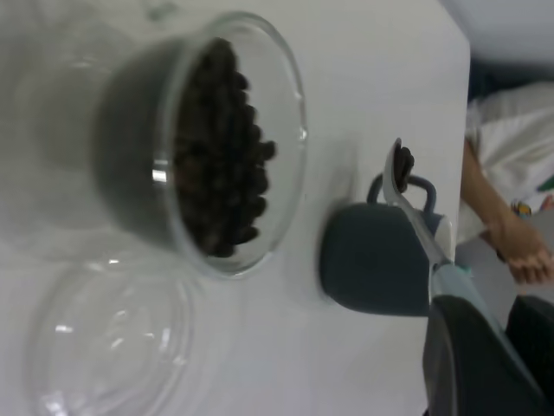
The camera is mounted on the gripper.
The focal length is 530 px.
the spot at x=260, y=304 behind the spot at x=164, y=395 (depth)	8.0 cm.
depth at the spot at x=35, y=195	20.3 cm.
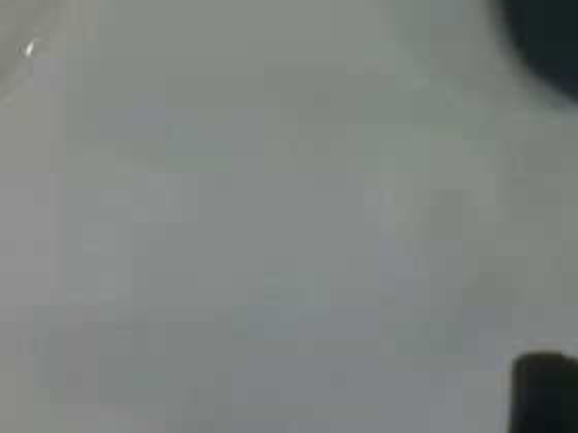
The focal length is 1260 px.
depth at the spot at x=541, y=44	45.5 cm.
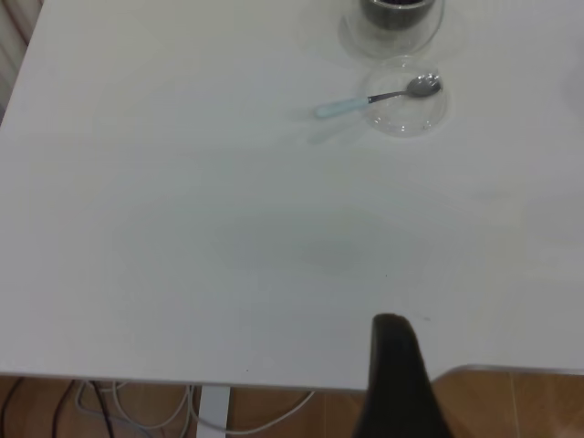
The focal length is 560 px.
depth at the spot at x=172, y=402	135.1 cm.
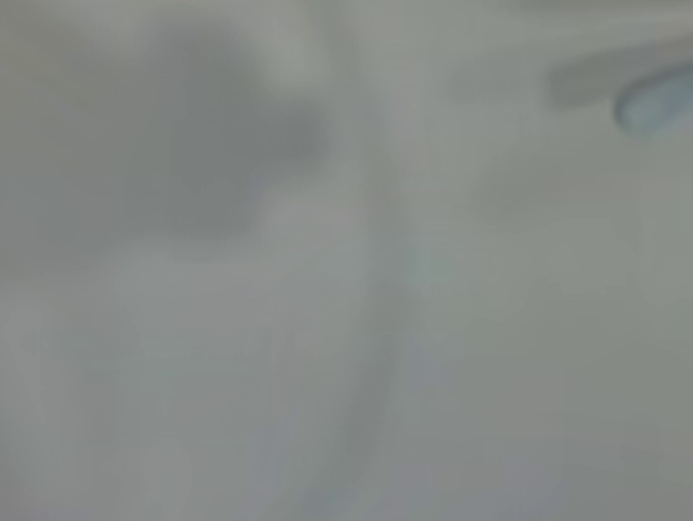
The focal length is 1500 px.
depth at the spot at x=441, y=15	42.8 cm.
